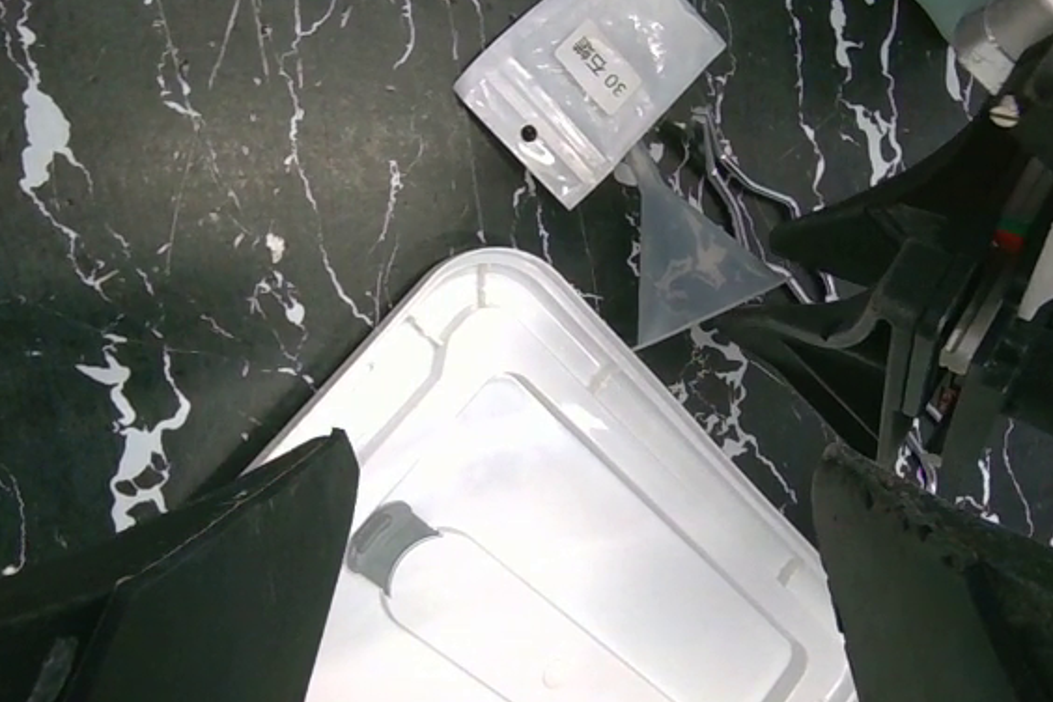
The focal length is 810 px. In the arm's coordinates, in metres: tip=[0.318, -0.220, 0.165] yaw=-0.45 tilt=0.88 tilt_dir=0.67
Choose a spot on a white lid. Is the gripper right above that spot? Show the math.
White lid: pixel (579, 648)
Spot straight below the gripper: (392, 368)
Gap right in the image ≈ 0.073 m
Gap up in the image ≈ -0.118 m
Image right, in the arm's axes = (cos(yaw), sin(yaw)) = (cos(-0.45), sin(-0.45)) = (0.900, -0.435)
Image up, in the arm's axes = (-sin(yaw), cos(yaw)) = (0.435, 0.900)
Move = gap right · image right + gap up · image up = 0.073 · (0.900, -0.435) + (-0.118) · (0.435, 0.900) = (0.014, -0.138) m
Goal = tip + move = (0.318, -0.220) + (0.014, -0.138) = (0.332, -0.358) m
Length of the move = √(0.014² + (-0.138)²) = 0.139 m
Lined up (within 0.02 m)? 0.139 ≥ 0.02, so no
